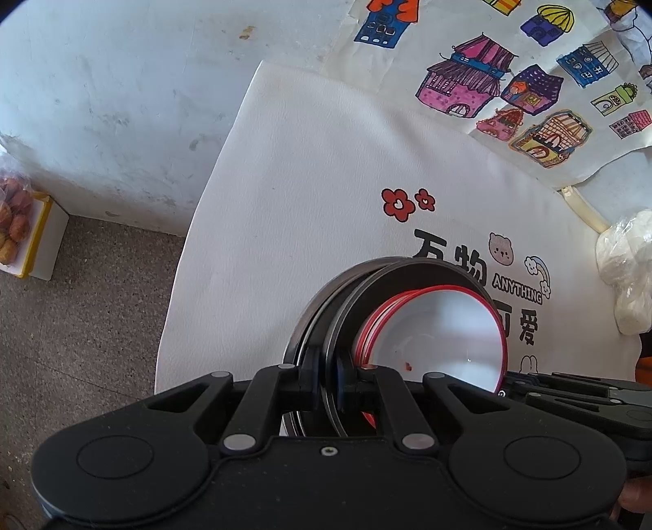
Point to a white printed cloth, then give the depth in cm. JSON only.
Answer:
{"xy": [310, 171], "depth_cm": 23.0}

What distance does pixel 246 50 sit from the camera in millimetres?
233

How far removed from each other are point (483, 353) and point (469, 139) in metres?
0.260

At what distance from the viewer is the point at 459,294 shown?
6.03 inches

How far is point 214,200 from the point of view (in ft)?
0.669

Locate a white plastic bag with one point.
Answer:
[628, 265]

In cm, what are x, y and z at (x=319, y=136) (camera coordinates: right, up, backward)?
(-0.8, 12.4, -24.0)

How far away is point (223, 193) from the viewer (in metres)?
0.207

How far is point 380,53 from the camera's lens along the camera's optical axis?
22.6cm

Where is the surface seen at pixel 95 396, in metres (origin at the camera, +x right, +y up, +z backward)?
(-0.656, -0.322, -0.624)

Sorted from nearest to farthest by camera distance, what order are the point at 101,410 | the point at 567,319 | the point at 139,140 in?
the point at 567,319 < the point at 139,140 < the point at 101,410

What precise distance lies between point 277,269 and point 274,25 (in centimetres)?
22.9

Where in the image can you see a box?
(52, 239)

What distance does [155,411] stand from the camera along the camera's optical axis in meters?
0.064

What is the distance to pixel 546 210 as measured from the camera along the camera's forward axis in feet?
1.054

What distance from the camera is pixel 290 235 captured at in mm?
214

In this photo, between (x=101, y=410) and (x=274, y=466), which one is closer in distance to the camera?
(x=274, y=466)

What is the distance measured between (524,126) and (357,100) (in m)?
0.199

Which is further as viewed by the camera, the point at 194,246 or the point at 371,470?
the point at 194,246

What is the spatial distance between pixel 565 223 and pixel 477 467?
1.435ft
